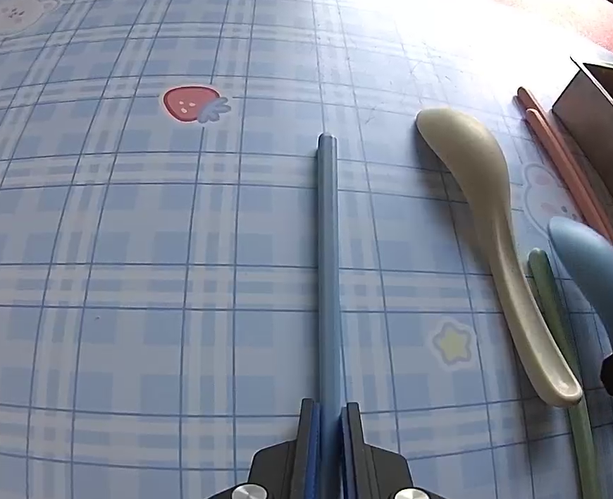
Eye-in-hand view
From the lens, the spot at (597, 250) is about 139 millimeters away.
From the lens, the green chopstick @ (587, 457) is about 126 millimeters away.
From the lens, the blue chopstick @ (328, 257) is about 153 millimeters away.
